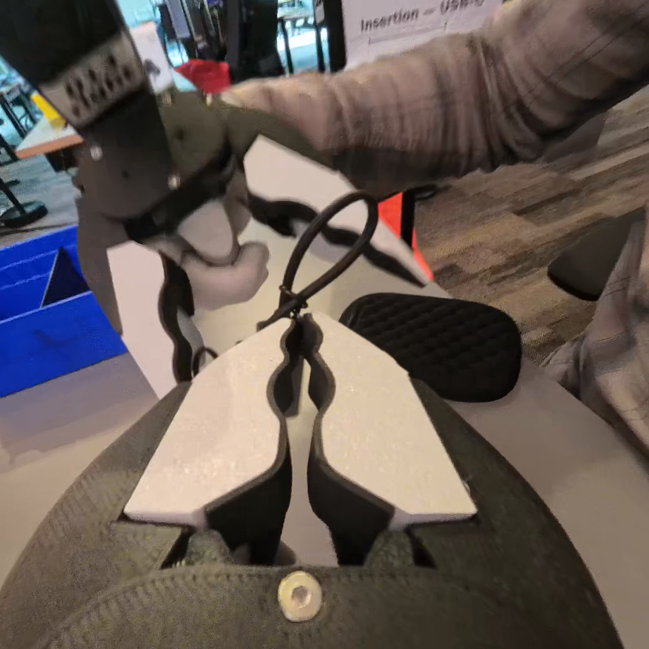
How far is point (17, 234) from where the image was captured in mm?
2865

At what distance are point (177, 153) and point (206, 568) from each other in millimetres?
169

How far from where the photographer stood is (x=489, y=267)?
5.505ft

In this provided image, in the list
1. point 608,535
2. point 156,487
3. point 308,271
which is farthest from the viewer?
point 308,271

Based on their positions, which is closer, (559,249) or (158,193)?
(158,193)

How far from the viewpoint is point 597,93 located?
0.960 ft

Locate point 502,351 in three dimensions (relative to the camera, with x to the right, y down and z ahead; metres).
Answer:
(0.166, 0.027, 0.347)

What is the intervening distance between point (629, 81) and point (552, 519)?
0.354m

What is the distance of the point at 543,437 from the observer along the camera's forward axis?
0.297m

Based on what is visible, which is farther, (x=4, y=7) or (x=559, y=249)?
(x=559, y=249)

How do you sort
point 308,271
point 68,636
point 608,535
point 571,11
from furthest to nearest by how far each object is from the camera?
point 308,271 → point 571,11 → point 608,535 → point 68,636

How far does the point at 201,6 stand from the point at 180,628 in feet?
10.573

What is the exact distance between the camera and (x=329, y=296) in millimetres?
471

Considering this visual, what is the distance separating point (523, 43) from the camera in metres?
0.291

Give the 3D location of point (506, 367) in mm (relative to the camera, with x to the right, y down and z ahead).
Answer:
(163, 41, 333)

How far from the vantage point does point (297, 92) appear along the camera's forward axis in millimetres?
249

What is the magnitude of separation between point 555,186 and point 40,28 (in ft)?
8.215

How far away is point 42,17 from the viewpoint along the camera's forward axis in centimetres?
11.1

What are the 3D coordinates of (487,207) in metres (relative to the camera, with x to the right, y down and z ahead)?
(0.874, -0.625, 2.059)

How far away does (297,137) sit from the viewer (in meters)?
0.170

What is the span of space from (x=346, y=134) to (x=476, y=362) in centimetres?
22.5

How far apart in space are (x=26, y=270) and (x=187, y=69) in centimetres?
210.8

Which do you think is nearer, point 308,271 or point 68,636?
point 68,636
